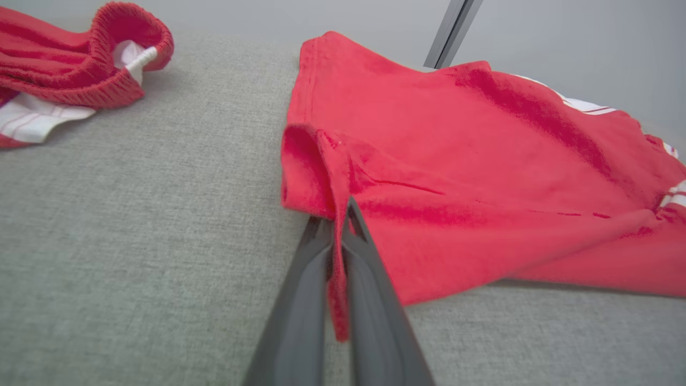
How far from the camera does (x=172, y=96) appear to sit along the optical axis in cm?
18.1

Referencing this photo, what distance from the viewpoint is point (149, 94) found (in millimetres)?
178

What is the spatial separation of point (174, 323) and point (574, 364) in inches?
6.73

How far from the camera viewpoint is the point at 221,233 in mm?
120

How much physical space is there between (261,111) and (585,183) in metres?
0.253

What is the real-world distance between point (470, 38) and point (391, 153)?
1.819ft

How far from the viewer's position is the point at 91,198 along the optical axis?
0.121 metres

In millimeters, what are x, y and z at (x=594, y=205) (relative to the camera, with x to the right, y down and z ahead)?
(182, 13, 181)

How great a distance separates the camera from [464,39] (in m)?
0.573

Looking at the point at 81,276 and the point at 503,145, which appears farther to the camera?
the point at 503,145

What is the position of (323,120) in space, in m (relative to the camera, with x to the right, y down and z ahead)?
(-0.014, -0.049, 0.194)

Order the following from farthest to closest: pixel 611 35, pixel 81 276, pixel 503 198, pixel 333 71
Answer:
pixel 611 35
pixel 333 71
pixel 503 198
pixel 81 276

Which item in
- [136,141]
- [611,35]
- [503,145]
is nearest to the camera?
[136,141]

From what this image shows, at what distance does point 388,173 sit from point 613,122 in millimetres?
329

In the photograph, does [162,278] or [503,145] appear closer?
[162,278]

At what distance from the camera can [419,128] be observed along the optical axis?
21.1 centimetres

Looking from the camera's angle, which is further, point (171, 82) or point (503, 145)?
point (503, 145)

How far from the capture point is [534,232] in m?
0.143

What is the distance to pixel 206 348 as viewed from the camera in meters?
0.093

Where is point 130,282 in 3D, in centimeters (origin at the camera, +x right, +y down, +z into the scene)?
(-8.4, 3.8, 10.1)

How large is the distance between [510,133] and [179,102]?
26.9 cm

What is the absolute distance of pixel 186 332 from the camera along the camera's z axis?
0.311 feet

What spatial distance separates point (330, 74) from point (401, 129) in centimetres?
8.6
